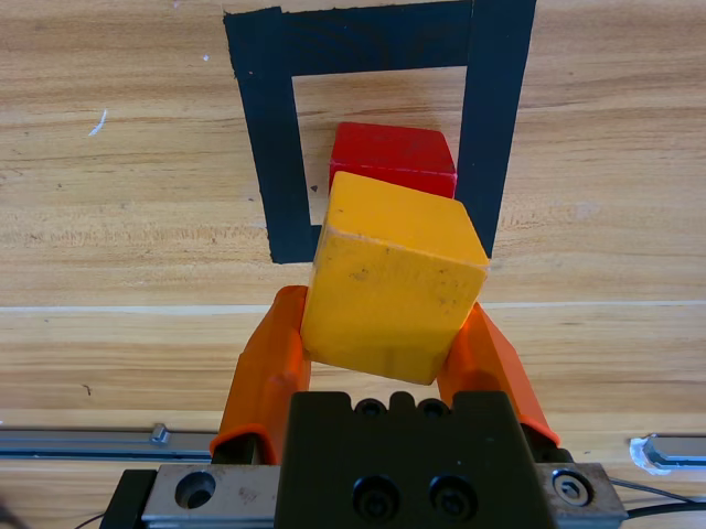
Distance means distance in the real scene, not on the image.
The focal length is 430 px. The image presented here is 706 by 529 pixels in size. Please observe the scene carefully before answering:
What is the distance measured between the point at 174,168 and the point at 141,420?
0.649 ft

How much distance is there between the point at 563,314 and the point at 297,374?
164 mm

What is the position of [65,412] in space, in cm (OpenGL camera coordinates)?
(-19.7, -9.5, -29.3)

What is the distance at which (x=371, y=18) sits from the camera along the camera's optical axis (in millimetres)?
143

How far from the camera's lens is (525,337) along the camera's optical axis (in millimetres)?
229

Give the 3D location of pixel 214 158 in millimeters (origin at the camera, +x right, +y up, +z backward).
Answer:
(-56, 47, -175)

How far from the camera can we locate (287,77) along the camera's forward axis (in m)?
0.155

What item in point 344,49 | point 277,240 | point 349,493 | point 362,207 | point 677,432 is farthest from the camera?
point 677,432

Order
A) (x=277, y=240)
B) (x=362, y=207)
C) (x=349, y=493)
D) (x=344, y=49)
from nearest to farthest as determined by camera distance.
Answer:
(x=349, y=493) → (x=362, y=207) → (x=344, y=49) → (x=277, y=240)

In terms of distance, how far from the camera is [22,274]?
21.8 centimetres

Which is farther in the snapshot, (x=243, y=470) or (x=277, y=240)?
(x=277, y=240)

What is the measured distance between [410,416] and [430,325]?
0.039 meters

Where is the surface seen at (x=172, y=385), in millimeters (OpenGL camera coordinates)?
(-112, -69, -267)

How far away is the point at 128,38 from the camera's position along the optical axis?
0.491ft

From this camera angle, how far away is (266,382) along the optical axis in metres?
0.100

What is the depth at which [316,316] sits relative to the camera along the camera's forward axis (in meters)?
0.114

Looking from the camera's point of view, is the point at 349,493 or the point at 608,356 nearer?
the point at 349,493

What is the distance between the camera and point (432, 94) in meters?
0.156

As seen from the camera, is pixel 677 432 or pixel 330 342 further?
pixel 677 432

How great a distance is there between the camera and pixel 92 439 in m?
0.296

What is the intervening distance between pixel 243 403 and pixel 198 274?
0.431 feet

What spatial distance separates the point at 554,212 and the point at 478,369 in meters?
0.109

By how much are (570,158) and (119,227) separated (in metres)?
0.197
